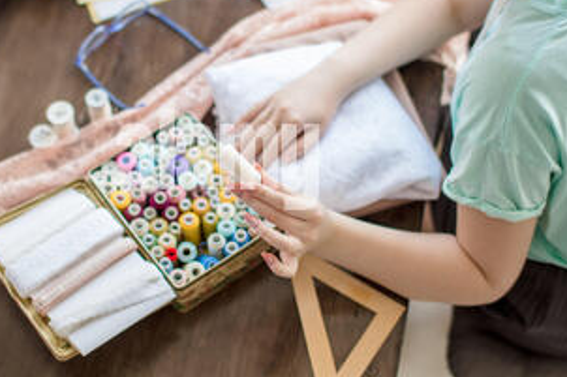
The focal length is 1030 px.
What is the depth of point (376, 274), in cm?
145.3
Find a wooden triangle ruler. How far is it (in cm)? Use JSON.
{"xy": [320, 338], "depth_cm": 144.4}
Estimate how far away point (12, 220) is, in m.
1.486
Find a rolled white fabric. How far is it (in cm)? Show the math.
Position in the image: (109, 293)
Edges: (51, 323), (156, 269)
Apparent span = sqrt((156 - 51)**2 + (323 - 269)**2) = 118 px
Actual span ~ 16.1 cm
Depth = focal length * actual span / apparent span = 1030 * 16.1 / 118 = 140.5 cm
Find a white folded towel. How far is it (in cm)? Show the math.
Position in the image: (346, 143)
Edges: (211, 68), (436, 194)
Apparent span = sqrt((436 - 211)**2 + (194 - 68)**2) = 258 px
Actual span ~ 38.7 cm
Depth = focal length * actual span / apparent span = 1030 * 38.7 / 258 = 154.5 cm
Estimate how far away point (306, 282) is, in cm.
149.0
